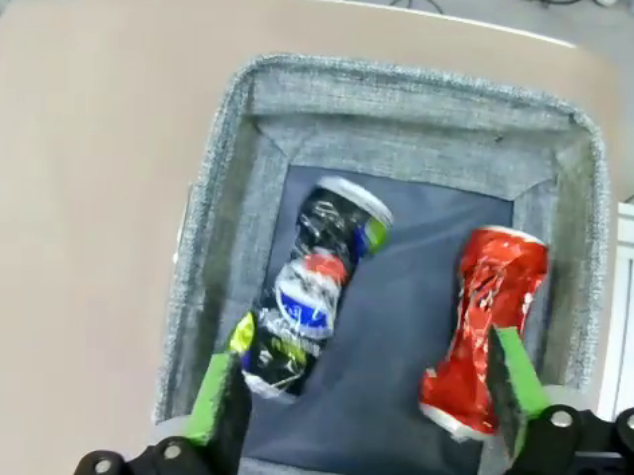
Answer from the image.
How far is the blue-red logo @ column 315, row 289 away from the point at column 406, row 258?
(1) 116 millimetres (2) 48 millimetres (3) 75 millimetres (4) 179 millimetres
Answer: (3)
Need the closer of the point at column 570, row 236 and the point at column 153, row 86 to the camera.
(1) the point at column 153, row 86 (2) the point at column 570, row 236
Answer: (2)
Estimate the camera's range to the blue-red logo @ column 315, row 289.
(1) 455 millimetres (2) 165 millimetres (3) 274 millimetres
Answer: (3)
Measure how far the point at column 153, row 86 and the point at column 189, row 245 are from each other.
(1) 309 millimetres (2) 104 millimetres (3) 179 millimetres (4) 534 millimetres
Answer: (3)
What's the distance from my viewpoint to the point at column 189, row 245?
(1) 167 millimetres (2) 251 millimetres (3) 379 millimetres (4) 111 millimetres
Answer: (2)
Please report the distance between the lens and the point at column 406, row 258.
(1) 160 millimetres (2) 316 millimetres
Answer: (2)
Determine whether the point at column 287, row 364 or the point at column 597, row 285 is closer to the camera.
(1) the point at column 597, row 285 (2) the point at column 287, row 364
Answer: (1)
